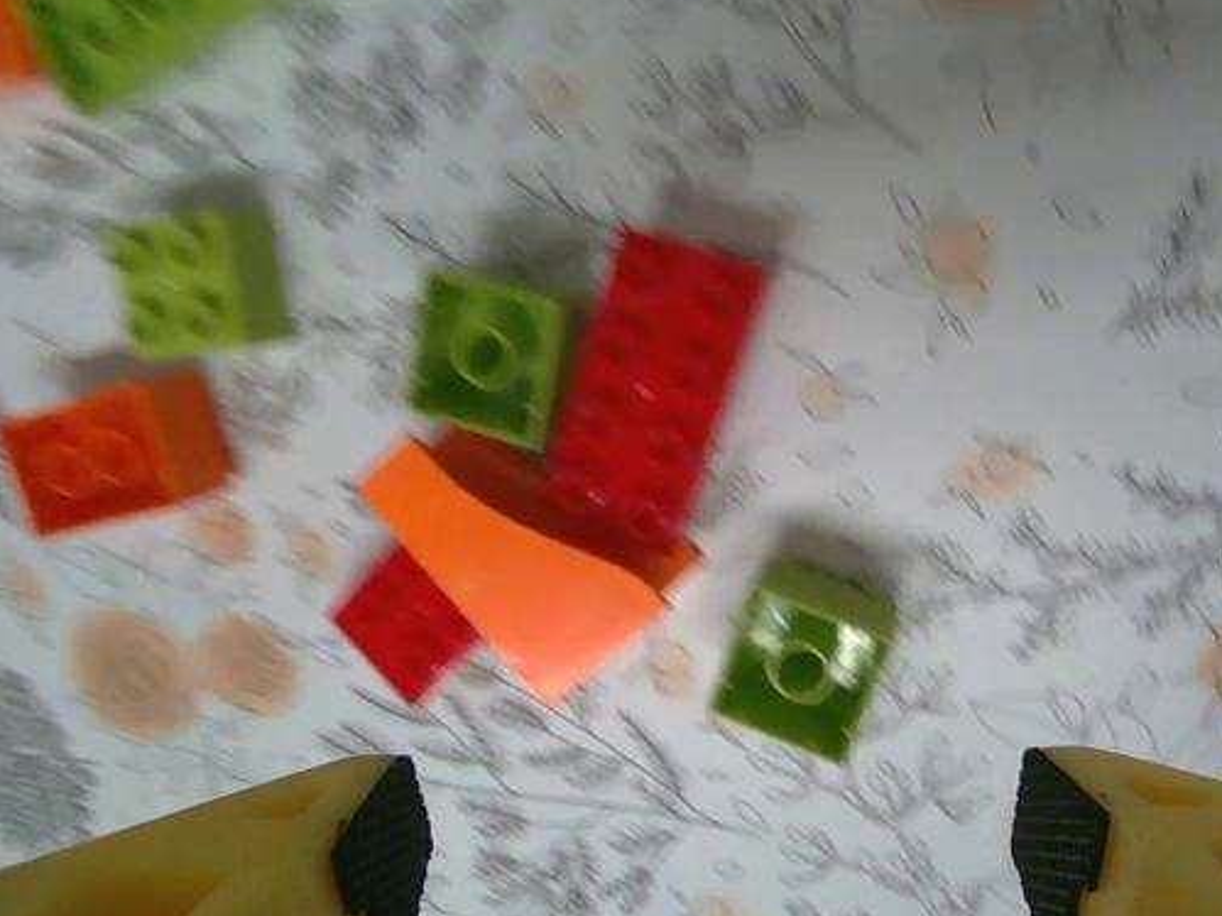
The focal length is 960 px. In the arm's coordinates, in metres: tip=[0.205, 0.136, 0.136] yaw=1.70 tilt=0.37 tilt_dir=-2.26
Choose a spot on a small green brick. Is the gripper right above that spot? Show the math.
Small green brick: at (814, 638)
Where the gripper would land: (856, 496)
Offset right in the image ≈ -0.006 m
Offset up in the image ≈ -0.025 m
Image right, in the arm's axes = (cos(yaw), sin(yaw)) = (cos(1.70), sin(1.70)) = (-0.129, 0.992)
Image up, in the arm's axes = (-sin(yaw), cos(yaw)) = (-0.992, -0.129)
Move = offset right × image right + offset up × image up = -0.006 × (-0.129, 0.992) + (-0.025) × (-0.992, -0.129) = (0.026, -0.003) m
Goal = tip + move = (0.205, 0.136) + (0.026, -0.003) = (0.231, 0.133) m
Length of the move = √(0.026² + (-0.003)²) = 0.026 m
Lined up (within 0.02 m)? 0.026 ≥ 0.02, so no
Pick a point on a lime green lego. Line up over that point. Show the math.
Lime green lego: at (118, 13)
Where the gripper would land: (856, 496)
Offset right in the image ≈ -0.169 m
Offset up in the image ≈ 0.111 m
Image right, in the arm's axes = (cos(yaw), sin(yaw)) = (cos(1.70), sin(1.70)) = (-0.129, 0.992)
Image up, in the arm's axes = (-sin(yaw), cos(yaw)) = (-0.992, -0.129)
Move = offset right × image right + offset up × image up = -0.169 × (-0.129, 0.992) + 0.111 × (-0.992, -0.129) = (-0.088, -0.182) m
Goal = tip + move = (0.205, 0.136) + (-0.088, -0.182) = (0.117, -0.046) m
Length of the move = √((-0.088)² + (-0.182)²) = 0.202 m
Lined up before the move (within 0.02 m)? 0.202 ≥ 0.02, so no
